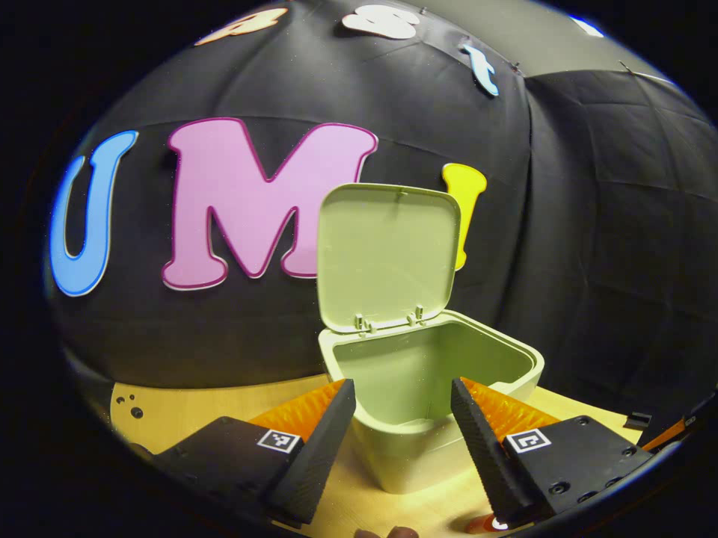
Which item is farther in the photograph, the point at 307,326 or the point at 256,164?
the point at 307,326

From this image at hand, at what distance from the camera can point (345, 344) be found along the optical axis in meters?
0.274

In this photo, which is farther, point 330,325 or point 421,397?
point 421,397

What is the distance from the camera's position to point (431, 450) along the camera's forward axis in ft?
0.450

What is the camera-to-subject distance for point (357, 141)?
13.70 inches

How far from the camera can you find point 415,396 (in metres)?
0.348

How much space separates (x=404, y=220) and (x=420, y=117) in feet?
0.988

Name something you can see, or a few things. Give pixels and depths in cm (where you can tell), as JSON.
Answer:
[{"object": "bin", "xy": [435, 389], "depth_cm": 34.6}, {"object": "table", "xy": [166, 411]}]

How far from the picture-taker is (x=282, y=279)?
385 millimetres

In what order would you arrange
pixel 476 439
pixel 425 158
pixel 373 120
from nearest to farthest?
1. pixel 476 439
2. pixel 373 120
3. pixel 425 158

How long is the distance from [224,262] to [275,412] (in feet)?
0.997

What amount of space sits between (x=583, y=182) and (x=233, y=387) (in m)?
1.119

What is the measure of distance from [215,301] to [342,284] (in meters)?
0.239

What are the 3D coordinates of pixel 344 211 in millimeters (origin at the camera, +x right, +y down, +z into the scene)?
(-16, -67, 243)

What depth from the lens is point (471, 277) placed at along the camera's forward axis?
1.847 feet

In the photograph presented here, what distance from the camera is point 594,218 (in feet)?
1.424

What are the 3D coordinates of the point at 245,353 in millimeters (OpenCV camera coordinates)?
(-225, 180, 400)

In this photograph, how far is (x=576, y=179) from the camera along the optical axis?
0.449 m
